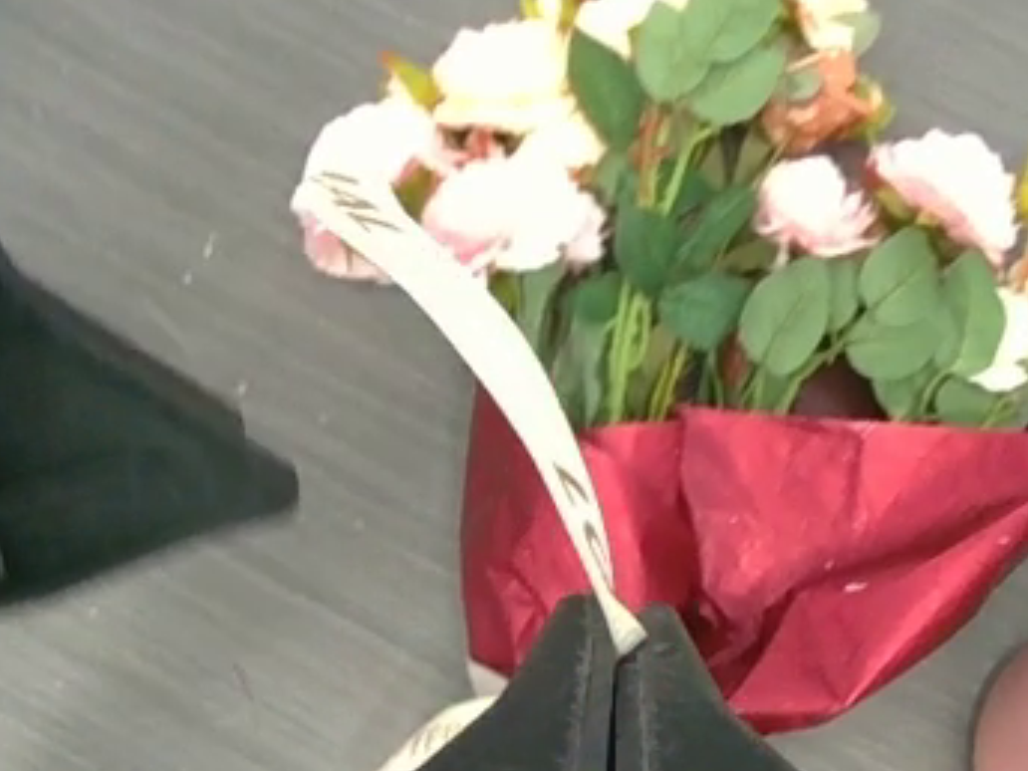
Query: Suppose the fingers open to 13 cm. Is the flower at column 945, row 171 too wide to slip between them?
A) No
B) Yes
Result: A) No
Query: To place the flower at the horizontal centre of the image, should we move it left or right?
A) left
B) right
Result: A) left
